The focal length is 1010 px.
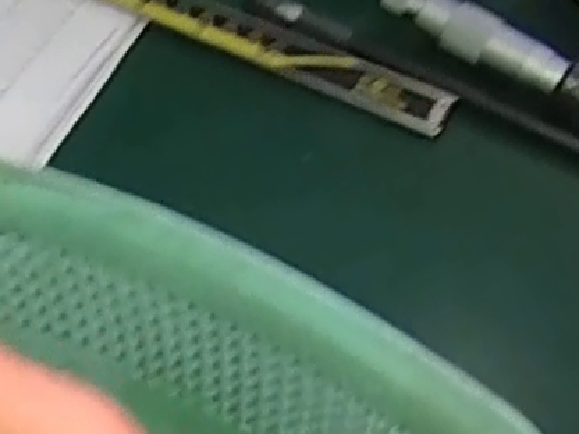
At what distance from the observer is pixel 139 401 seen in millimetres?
296

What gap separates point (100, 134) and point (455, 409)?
0.185 metres

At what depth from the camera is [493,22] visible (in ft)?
1.128

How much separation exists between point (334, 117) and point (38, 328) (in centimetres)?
12.6

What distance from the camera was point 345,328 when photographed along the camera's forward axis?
23.6cm

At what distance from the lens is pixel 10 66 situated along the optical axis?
36.8cm

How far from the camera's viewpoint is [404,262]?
0.369 m

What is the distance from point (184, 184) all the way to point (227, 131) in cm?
2.4

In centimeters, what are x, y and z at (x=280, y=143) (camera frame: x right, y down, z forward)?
(-0.3, -2.6, 36.1)

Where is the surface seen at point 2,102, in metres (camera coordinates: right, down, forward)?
(-0.101, -0.041, 0.362)

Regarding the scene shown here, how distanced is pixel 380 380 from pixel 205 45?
6.98 inches

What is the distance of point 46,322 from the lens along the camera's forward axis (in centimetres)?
29.7

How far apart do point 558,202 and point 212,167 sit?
0.408 feet

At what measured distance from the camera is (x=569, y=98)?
332 mm

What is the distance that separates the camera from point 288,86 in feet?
1.182

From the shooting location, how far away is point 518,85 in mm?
342

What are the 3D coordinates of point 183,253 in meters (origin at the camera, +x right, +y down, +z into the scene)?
(-0.026, 0.009, 0.247)
